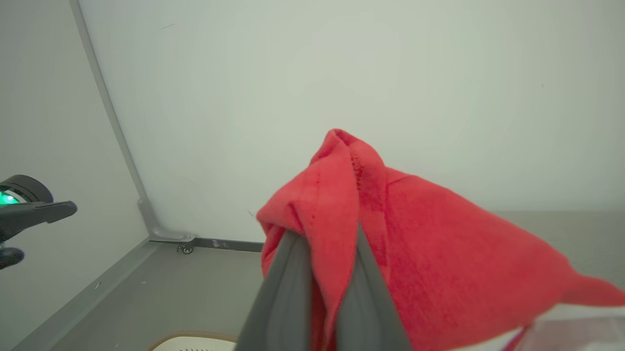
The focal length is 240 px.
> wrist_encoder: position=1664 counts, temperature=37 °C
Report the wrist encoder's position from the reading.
1664 counts
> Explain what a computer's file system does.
It organises how files are stored, named and found on a storage device.
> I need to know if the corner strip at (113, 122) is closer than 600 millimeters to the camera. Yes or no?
No.
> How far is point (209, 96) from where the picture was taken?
Approx. 790 millimeters.
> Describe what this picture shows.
A gripper with grey fingers holds up a red cloth in front of pale walls and a grey surface, with part of a dark device at the left edge and a pale, rounded object partly visible at the bottom.
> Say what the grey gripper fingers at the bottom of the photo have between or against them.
A piece of red cloth
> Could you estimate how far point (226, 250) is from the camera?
Approx. 1091 millimeters.
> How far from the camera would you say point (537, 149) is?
Approx. 622 millimeters.
